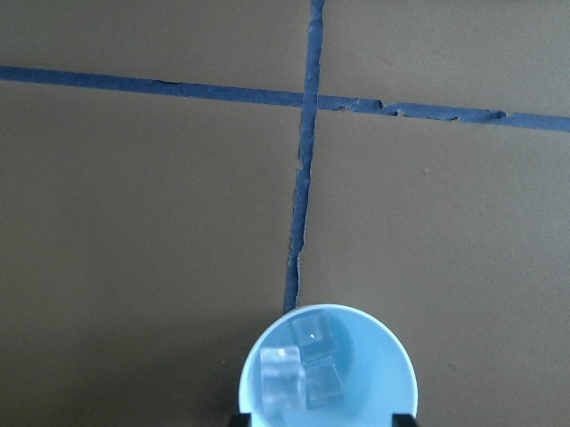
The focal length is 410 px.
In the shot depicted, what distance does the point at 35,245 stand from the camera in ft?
0.868

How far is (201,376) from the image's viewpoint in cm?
25.7

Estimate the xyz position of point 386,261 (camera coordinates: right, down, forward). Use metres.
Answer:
(0.064, 0.032, 0.265)

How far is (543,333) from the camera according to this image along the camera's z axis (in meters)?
0.261

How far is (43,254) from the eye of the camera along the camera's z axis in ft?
0.866

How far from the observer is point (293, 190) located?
0.269 m

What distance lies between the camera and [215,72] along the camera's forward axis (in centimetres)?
27.6

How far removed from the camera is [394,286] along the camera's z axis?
26.3 cm

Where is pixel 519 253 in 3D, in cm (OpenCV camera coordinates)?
(15.1, 2.7, 26.6)

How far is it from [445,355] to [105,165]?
25.0 centimetres

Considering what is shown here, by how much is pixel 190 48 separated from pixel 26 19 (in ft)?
0.376

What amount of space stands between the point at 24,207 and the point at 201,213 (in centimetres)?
11.5

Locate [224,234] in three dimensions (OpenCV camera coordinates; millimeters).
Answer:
(-40, 14, 266)

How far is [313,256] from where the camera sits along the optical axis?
26.5cm

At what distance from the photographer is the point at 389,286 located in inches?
10.36

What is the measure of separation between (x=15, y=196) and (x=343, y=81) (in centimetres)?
22.8

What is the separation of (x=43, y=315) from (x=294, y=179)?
0.182 metres

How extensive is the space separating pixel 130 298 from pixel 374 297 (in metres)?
0.155
